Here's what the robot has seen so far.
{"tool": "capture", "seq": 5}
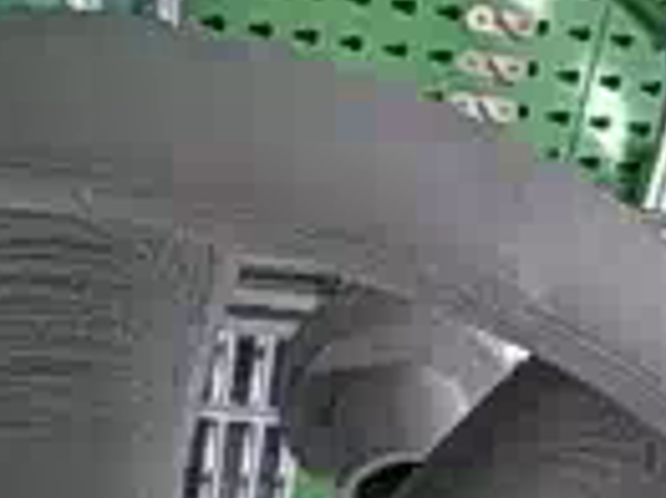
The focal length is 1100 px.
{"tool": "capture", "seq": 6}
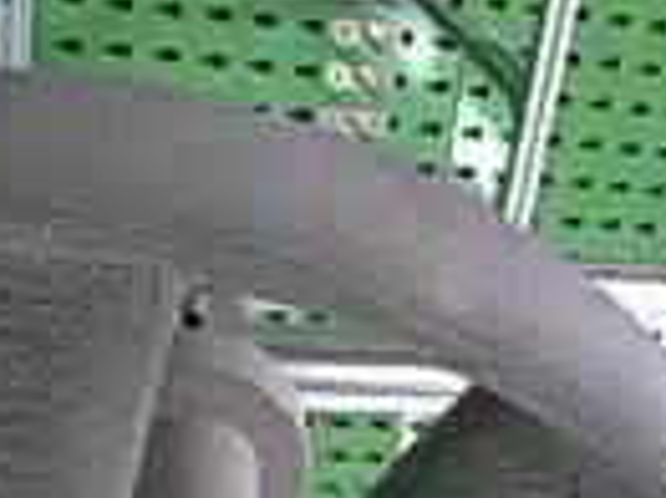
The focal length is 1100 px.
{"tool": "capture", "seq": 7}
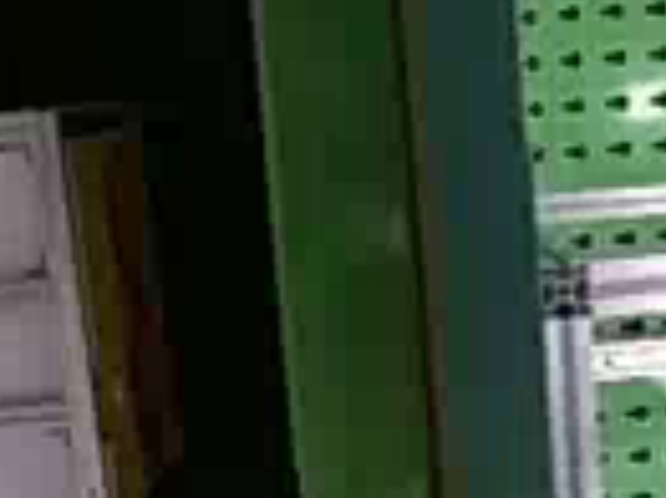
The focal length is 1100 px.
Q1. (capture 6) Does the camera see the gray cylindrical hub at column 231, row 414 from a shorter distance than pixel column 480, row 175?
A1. Yes

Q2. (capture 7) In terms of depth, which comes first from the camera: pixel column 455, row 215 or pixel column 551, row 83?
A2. pixel column 455, row 215

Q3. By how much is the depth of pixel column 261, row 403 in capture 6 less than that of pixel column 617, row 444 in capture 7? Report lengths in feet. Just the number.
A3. 3.0

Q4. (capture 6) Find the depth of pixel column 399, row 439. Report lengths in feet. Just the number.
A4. 4.7

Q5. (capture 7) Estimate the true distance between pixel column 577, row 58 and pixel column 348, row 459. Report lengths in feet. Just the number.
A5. 2.7

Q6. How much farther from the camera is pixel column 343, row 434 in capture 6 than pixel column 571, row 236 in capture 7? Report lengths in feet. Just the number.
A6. 0.7

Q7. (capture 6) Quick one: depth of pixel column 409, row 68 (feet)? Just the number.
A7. 4.1

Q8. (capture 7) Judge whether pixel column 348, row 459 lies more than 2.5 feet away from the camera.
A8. No

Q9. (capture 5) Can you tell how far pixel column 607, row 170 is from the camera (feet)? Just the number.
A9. 4.3

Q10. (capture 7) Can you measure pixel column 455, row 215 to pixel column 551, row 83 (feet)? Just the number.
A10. 3.0

